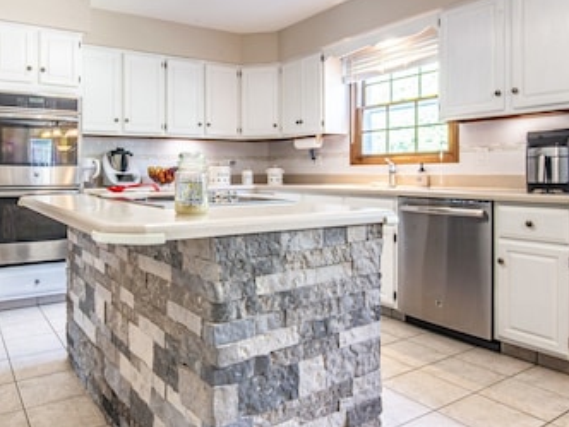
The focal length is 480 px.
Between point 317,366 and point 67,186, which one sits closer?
point 317,366

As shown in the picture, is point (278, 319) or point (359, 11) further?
point (359, 11)

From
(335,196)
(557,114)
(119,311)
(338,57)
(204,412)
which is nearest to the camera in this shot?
(204,412)

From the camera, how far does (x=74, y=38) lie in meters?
3.65

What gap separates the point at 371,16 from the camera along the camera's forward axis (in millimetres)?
4000

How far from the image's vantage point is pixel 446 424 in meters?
2.15

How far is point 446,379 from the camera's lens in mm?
2616

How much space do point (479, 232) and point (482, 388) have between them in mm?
892

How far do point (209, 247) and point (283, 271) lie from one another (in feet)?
0.81

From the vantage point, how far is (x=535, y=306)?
9.24 ft

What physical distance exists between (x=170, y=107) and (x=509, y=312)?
3.25m

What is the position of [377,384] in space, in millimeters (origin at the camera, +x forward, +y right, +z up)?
(1626, 286, -550)

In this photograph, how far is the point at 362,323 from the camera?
5.17 feet

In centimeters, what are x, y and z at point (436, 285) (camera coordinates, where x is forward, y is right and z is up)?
(325, 94, -45)

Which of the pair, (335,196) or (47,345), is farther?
(335,196)

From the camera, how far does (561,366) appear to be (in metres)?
2.79

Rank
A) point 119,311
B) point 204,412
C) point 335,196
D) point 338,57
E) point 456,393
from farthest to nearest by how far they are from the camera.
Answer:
point 338,57
point 335,196
point 456,393
point 119,311
point 204,412

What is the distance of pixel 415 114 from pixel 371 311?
279 cm

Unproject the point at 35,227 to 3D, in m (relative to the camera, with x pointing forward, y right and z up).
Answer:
(3.53, -1.99, -0.11)

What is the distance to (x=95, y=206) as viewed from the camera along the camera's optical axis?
1614 mm

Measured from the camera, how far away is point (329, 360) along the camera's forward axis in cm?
149

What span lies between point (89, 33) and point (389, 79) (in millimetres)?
2688

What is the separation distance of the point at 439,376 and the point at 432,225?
3.15ft
